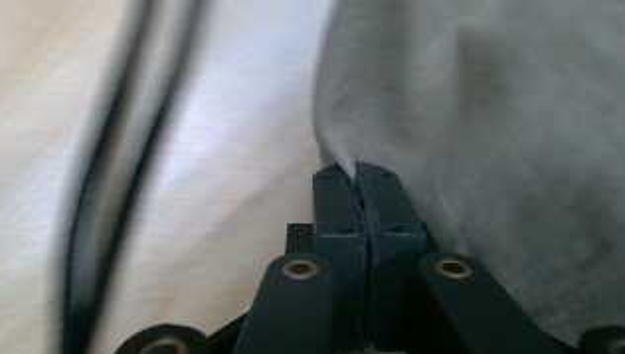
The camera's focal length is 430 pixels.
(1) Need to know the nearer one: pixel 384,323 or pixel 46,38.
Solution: Pixel 384,323, it seems.
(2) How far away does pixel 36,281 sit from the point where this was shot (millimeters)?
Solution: Depth: 132 mm.
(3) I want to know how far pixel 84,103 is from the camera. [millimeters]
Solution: Pixel 84,103 sits about 139 mm away.
